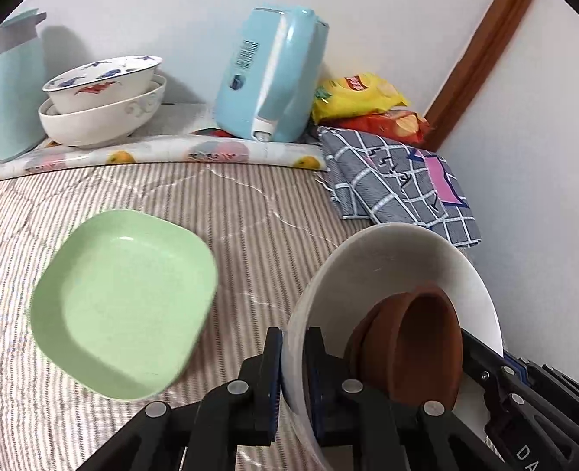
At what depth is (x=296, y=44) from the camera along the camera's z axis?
23.0 centimetres

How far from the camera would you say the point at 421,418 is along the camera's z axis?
56 millimetres

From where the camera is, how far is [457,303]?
0.12 m

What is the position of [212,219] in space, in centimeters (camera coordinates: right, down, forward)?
(-8.0, -1.8, 27.1)

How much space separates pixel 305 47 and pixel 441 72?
0.45 meters

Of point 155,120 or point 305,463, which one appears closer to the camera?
point 305,463

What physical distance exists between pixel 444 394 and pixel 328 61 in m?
0.53

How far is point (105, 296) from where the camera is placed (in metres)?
0.17

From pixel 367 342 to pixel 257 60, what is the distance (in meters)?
0.33

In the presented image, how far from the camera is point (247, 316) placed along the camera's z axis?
21.7 centimetres

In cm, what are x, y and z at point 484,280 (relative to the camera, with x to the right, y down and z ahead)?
(42.5, 8.4, 46.0)

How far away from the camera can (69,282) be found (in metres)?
0.16

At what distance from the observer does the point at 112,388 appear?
0.12 meters

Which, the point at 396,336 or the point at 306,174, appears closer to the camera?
the point at 396,336

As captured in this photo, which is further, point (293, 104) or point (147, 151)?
point (293, 104)

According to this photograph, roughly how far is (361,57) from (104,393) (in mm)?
607

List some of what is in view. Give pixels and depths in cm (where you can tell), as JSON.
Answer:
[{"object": "folded checked cloth", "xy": [396, 178], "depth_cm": 35.6}, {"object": "light blue kettle", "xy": [266, 78]}, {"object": "blue jug", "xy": [15, 87]}, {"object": "pale green square plate", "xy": [124, 304], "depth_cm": 17.8}, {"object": "fruit-print mat", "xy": [146, 157], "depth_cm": 28.2}, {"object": "brown bowl", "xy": [423, 339], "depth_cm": 11.4}]

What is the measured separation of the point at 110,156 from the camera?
0.863 ft
